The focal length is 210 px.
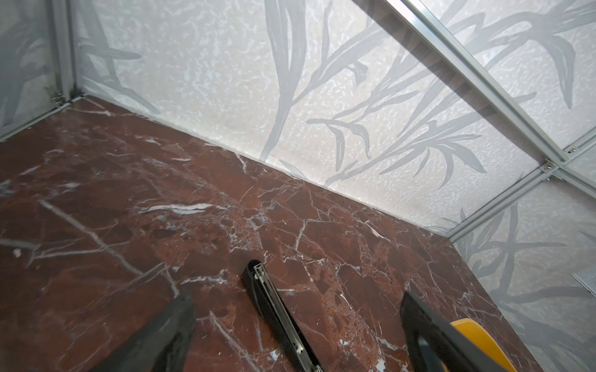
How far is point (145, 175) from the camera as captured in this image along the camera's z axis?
0.329 metres

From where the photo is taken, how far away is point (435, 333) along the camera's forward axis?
0.070m

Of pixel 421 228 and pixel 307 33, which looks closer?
pixel 307 33

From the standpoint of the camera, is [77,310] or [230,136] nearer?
[77,310]

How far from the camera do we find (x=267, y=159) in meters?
0.556

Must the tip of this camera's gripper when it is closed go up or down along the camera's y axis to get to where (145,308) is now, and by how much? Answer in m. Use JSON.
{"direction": "down", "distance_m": 0.072}

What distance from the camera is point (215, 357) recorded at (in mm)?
223

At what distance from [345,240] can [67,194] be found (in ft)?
1.509

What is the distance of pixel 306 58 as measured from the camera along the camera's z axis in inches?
16.77

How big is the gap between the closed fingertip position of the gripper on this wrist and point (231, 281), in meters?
0.224

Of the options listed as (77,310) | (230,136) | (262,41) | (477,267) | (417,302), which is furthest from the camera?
(477,267)

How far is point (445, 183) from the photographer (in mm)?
687

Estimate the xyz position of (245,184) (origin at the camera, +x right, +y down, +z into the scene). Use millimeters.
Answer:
(-107, -1, 432)

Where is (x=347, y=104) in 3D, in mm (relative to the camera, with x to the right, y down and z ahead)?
(118, -177, 494)

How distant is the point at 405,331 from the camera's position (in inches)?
3.53

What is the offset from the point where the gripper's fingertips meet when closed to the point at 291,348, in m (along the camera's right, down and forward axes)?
(-0.006, 0.129, 0.152)

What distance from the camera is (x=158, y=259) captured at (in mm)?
259

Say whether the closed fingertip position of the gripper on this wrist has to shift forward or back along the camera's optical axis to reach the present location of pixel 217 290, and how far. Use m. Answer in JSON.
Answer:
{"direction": "forward", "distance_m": 0.175}

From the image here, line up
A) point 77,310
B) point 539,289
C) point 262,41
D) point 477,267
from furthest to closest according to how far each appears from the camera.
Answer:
1. point 477,267
2. point 539,289
3. point 262,41
4. point 77,310

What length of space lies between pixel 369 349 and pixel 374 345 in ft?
0.047

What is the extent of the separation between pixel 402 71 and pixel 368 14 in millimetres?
136

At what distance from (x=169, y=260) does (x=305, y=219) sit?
0.262 m

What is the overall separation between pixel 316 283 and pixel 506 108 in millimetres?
591

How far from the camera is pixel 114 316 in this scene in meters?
0.206

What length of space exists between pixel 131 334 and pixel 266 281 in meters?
0.144

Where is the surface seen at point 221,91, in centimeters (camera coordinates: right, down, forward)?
(-16.1, -18.7, 44.5)

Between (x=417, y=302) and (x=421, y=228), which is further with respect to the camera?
(x=421, y=228)
